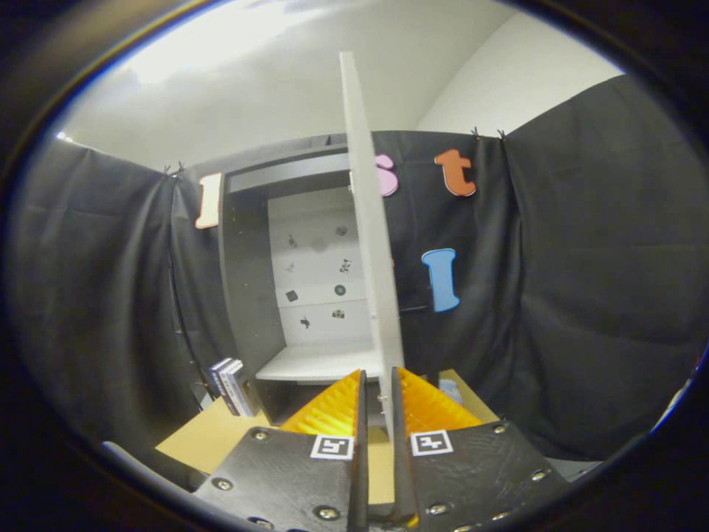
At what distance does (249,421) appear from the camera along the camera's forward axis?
0.67m

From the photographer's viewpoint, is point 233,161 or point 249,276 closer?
point 249,276

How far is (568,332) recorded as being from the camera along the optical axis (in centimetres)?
58.2

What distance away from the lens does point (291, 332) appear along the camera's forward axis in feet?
2.68

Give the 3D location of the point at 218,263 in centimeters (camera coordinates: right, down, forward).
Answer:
(-59.2, -1.9, 94.0)

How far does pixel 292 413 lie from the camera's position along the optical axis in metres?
0.60

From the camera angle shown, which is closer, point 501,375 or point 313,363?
point 313,363

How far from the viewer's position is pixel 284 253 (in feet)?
2.74

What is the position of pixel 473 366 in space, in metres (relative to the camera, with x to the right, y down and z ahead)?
(0.504, 0.495, 0.870)

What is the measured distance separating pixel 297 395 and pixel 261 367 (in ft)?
0.77

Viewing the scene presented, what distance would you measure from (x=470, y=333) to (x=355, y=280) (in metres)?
0.54

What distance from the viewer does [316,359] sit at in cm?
64.3

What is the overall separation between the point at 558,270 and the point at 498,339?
431 millimetres

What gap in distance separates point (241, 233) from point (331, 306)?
403 mm

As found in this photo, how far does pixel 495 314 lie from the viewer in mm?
870

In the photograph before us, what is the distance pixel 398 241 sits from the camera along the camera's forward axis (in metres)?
0.94

